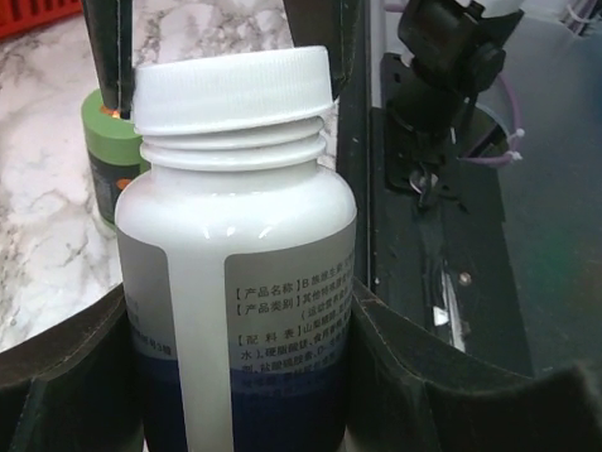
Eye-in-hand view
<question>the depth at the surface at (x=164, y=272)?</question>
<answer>approx. 86 mm</answer>
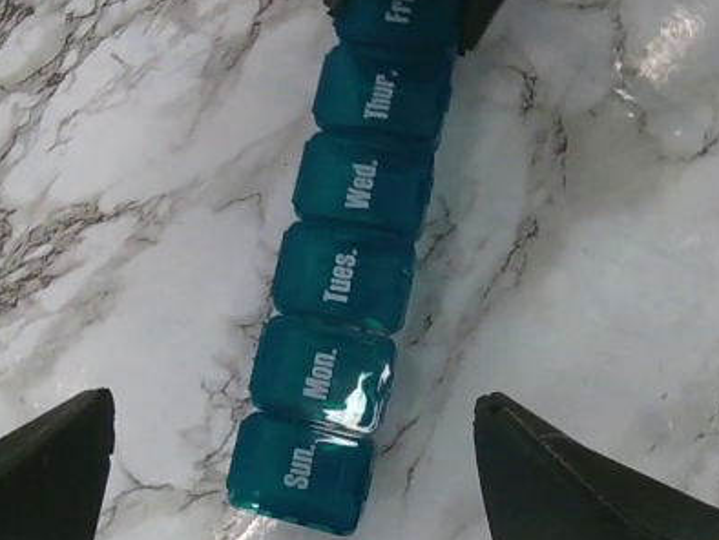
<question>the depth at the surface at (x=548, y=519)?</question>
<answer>approx. 102 mm</answer>
